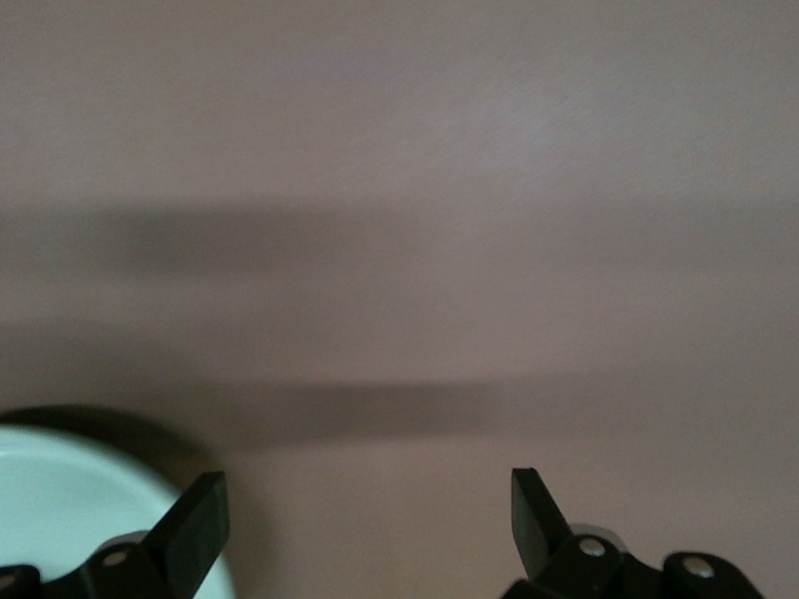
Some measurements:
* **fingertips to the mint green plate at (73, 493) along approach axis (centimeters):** 6.6
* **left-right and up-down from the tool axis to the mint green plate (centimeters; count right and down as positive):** (-14.8, 4.1)
